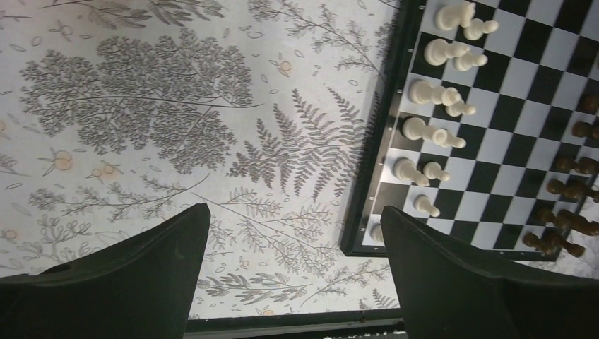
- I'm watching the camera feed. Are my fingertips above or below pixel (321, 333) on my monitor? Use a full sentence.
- The fingertips appear above pixel (321, 333) in the photo.
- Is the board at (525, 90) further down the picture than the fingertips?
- No.
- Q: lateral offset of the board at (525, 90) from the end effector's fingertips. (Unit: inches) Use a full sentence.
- To be in line with the board at (525, 90), the fingertips should slide 8.2 in right.
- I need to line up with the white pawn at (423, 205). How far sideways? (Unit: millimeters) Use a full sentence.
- I need to move sideways to line up with the white pawn at (423, 205), and the move is 115 mm right.
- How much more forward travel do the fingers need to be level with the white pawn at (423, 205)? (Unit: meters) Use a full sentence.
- Along the gripper's pointing direction, the white pawn at (423, 205) lies ahead of the fingertips by 0.076 m.
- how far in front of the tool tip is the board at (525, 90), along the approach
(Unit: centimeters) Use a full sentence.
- For the fingertips to be even with the board at (525, 90), the arm must advance 15.4 cm.
